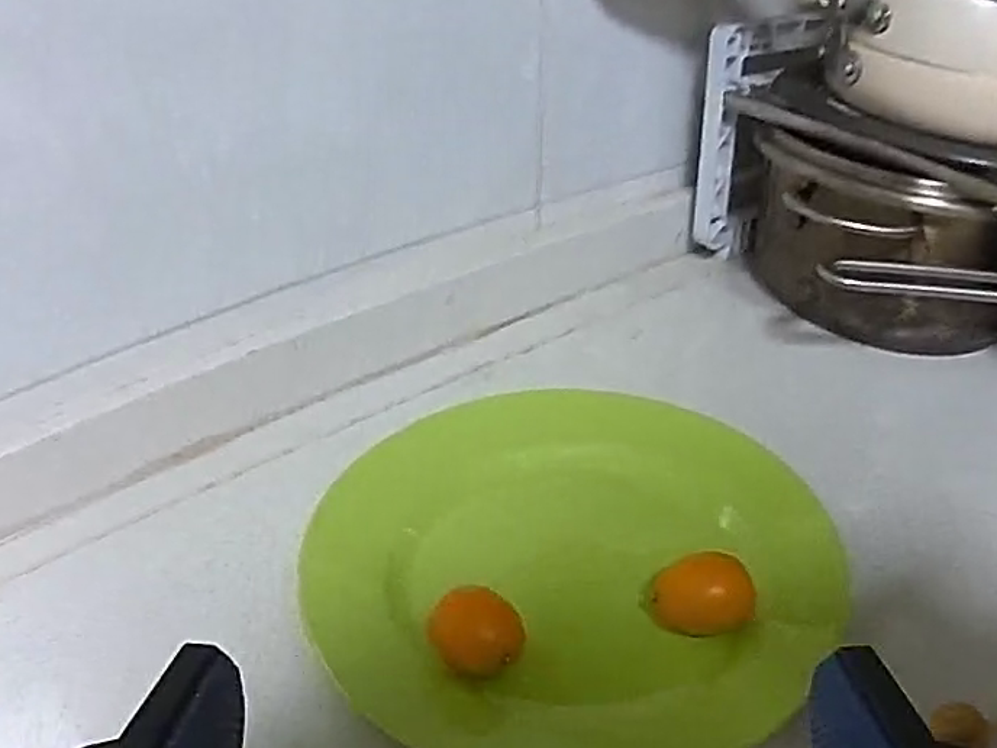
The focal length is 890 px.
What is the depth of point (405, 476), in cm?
39.3
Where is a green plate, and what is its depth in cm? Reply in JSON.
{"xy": [555, 500], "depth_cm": 39.7}
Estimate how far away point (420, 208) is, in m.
0.47
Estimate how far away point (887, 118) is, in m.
0.47
